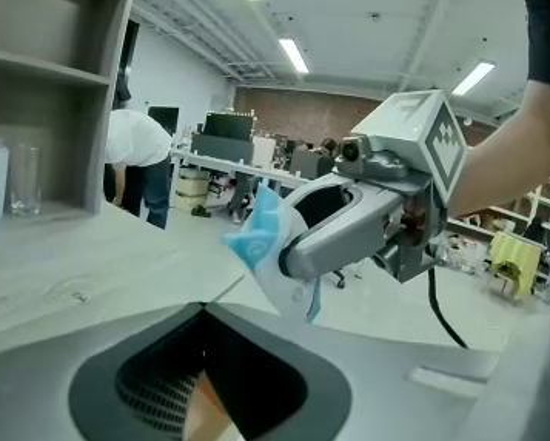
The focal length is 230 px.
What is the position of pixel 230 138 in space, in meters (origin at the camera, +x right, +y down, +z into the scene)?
(-0.471, -0.923, 2.467)

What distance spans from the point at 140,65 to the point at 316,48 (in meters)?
2.911

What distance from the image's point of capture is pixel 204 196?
121.59 inches

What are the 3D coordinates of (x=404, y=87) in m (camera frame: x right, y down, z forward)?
(2.506, -2.295, 3.852)

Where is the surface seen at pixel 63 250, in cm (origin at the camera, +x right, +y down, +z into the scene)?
(-28.6, 5.3, 23.8)

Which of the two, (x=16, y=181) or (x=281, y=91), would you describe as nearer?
(x=16, y=181)

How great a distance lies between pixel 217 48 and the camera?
3.501m

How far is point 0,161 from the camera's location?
19.5cm

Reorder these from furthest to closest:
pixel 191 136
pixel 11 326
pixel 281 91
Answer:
pixel 281 91
pixel 191 136
pixel 11 326

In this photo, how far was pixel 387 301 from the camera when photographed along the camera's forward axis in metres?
1.995

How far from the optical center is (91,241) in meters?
0.290

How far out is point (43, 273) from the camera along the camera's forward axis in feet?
0.604

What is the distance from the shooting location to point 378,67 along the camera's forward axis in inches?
141.29

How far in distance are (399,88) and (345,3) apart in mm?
2385

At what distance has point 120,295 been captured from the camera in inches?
8.57

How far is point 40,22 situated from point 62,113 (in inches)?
8.06

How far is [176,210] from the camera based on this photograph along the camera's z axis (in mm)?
2740

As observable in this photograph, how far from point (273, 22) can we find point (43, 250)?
372.3 cm

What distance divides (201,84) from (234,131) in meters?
2.491

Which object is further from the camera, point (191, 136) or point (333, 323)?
point (191, 136)

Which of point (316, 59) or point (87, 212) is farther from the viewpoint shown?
point (316, 59)

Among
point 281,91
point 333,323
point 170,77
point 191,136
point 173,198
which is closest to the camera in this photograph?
point 333,323

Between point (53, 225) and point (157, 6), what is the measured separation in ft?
12.809
